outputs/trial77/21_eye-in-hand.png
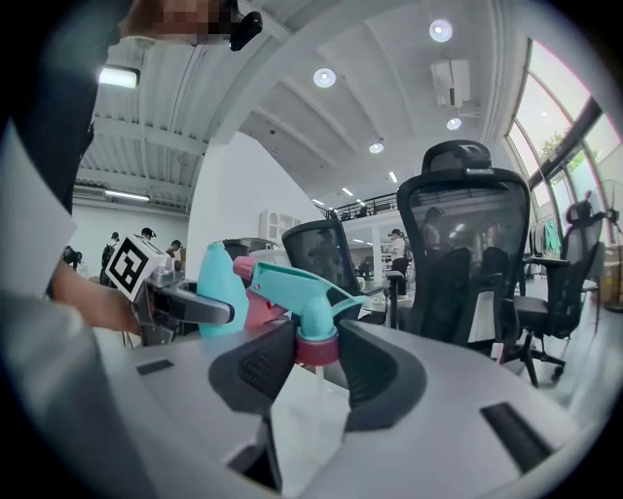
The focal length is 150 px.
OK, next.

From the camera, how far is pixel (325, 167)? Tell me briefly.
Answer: Pixel (325, 167) is at a depth of 6.0 m.
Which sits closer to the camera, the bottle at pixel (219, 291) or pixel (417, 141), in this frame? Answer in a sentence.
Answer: Comparing the bottle at pixel (219, 291) and pixel (417, 141), the smaller distance from the camera belongs to the bottle at pixel (219, 291).
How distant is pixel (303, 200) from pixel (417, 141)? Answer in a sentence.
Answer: Measured point to point, pixel (417, 141) and pixel (303, 200) are 4.7 m apart.
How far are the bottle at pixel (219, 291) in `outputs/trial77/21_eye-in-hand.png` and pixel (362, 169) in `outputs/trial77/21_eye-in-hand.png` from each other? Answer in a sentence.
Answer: The actual distance between the bottle at pixel (219, 291) in `outputs/trial77/21_eye-in-hand.png` and pixel (362, 169) in `outputs/trial77/21_eye-in-hand.png` is close to 6.5 m.
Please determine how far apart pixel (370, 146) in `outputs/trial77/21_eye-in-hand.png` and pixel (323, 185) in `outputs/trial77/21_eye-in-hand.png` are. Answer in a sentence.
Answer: Pixel (370, 146) in `outputs/trial77/21_eye-in-hand.png` and pixel (323, 185) in `outputs/trial77/21_eye-in-hand.png` sit about 2.6 m from each other.
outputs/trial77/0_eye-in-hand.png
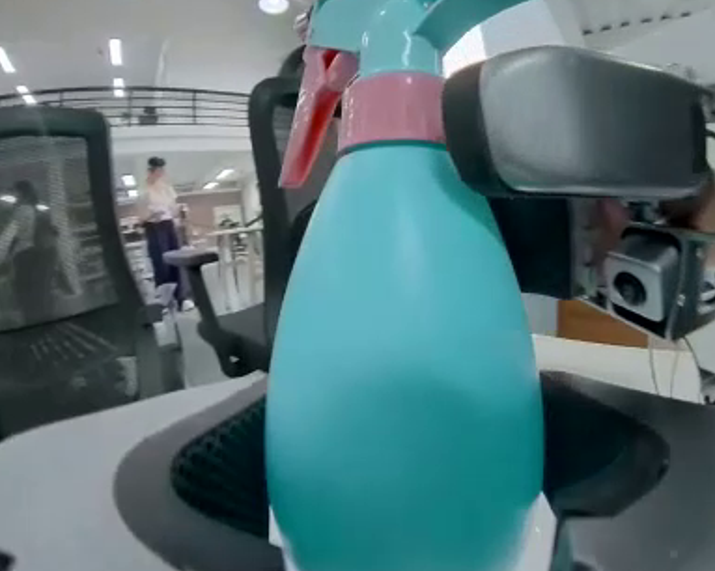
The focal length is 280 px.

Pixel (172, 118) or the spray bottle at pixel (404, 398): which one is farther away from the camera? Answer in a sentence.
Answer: Of pixel (172, 118) and the spray bottle at pixel (404, 398), the one farther from the camera is pixel (172, 118).
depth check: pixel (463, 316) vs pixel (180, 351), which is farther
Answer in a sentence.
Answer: Checking pixel (463, 316) against pixel (180, 351), the farther from the camera turns out to be pixel (180, 351).
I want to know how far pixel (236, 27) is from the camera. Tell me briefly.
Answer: Pixel (236, 27) appears at a camera distance of 4.0 m.
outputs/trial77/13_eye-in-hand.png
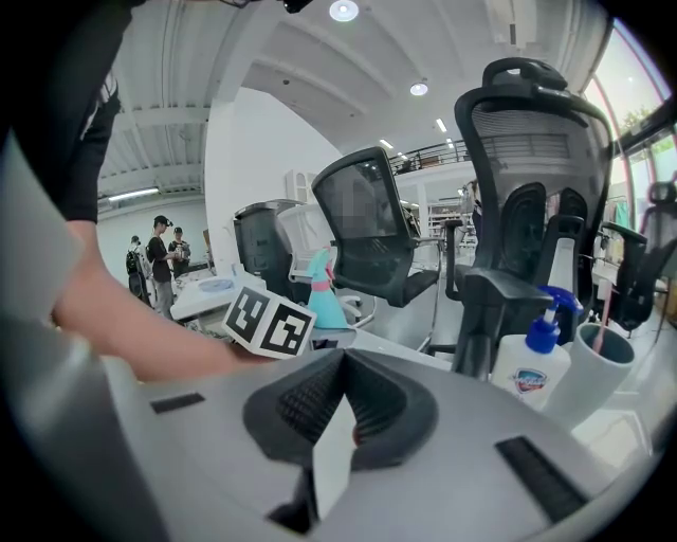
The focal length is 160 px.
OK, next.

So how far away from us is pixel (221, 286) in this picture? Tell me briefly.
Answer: Looking through the camera, pixel (221, 286) is about 1.0 m away.
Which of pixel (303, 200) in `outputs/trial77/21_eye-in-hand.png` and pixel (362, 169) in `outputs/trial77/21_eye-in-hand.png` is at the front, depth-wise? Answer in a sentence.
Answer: Measured from the camera, the closer of pixel (303, 200) in `outputs/trial77/21_eye-in-hand.png` and pixel (362, 169) in `outputs/trial77/21_eye-in-hand.png` is pixel (303, 200) in `outputs/trial77/21_eye-in-hand.png`.
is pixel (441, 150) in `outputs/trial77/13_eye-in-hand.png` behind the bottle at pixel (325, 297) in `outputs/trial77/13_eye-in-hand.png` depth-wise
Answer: yep
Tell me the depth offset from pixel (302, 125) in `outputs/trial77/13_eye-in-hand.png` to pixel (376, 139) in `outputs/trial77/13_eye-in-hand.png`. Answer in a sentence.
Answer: Behind pixel (302, 125) in `outputs/trial77/13_eye-in-hand.png`, at a greater camera distance, sits pixel (376, 139) in `outputs/trial77/13_eye-in-hand.png`, by 2.5 m.
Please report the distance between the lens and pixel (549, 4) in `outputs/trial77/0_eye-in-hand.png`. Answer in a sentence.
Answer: Relative to the camera, pixel (549, 4) in `outputs/trial77/0_eye-in-hand.png` sits at a depth of 1.2 m.
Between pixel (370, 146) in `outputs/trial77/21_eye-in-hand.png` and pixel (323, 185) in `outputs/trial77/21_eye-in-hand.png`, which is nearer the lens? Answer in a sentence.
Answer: Between pixel (323, 185) in `outputs/trial77/21_eye-in-hand.png` and pixel (370, 146) in `outputs/trial77/21_eye-in-hand.png`, the one more in the foreground is pixel (370, 146) in `outputs/trial77/21_eye-in-hand.png`.
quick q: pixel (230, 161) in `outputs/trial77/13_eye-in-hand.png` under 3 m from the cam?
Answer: yep
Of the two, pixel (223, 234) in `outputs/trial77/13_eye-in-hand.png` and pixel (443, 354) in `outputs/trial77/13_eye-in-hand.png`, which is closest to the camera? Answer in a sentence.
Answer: Between pixel (443, 354) in `outputs/trial77/13_eye-in-hand.png` and pixel (223, 234) in `outputs/trial77/13_eye-in-hand.png`, the nearer to the camera turns out to be pixel (443, 354) in `outputs/trial77/13_eye-in-hand.png`.
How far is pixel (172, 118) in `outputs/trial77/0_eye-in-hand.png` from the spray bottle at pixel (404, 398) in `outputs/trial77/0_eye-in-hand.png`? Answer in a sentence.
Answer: Pixel (172, 118) in `outputs/trial77/0_eye-in-hand.png` and the spray bottle at pixel (404, 398) in `outputs/trial77/0_eye-in-hand.png` are 6.2 m apart.
